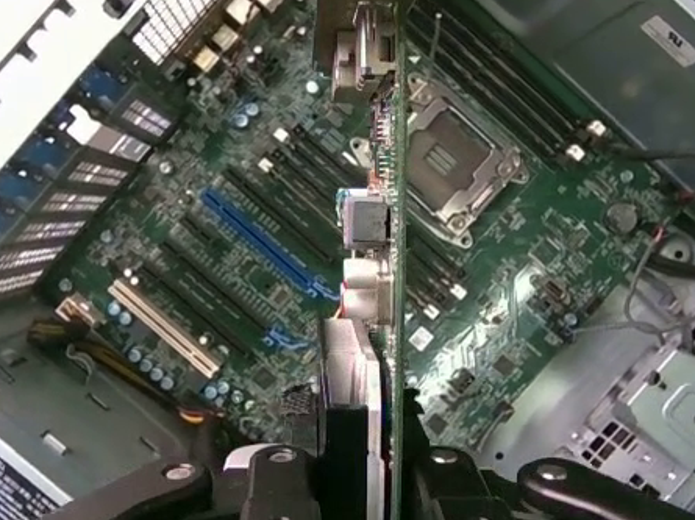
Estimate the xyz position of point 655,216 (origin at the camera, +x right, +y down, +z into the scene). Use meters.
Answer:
(0.202, -0.029, 0.412)

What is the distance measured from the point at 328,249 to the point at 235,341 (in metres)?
0.083

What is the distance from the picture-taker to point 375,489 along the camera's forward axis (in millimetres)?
116

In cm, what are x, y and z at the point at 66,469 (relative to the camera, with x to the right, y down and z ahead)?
(-12.5, 9.3, 26.9)

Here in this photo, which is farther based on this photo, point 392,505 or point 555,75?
point 555,75

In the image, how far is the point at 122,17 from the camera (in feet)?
0.778

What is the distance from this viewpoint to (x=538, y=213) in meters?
0.406

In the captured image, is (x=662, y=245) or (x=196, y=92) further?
(x=662, y=245)

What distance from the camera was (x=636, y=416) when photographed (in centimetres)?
33.8

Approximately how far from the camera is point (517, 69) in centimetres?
39.4

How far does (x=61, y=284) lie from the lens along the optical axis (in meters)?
0.387

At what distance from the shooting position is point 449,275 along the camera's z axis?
402 mm

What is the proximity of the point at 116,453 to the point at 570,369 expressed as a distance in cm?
29.4

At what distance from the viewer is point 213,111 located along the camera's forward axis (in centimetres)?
38.6

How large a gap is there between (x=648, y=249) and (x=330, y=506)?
0.344 metres

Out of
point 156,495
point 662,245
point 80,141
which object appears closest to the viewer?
point 156,495

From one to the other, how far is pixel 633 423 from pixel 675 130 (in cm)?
16.8
